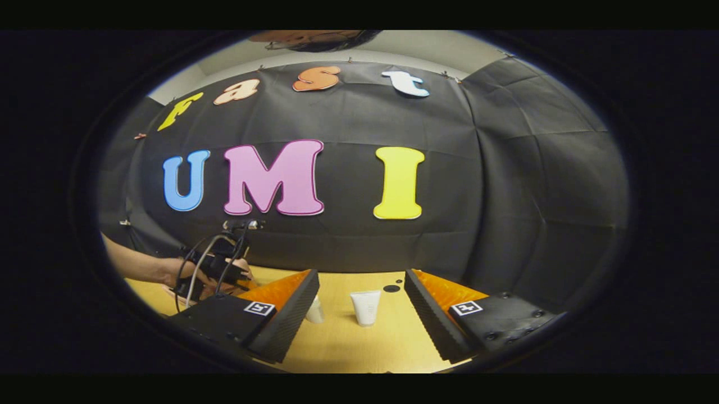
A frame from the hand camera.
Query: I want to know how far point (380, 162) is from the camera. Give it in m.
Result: Roughly 0.511m.
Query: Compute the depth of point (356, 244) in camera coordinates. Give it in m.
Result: Roughly 0.574m.
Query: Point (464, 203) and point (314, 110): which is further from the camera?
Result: Point (464, 203).
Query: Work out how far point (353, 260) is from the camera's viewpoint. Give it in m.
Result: Roughly 0.591m.
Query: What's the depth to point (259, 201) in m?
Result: Roughly 0.498m.
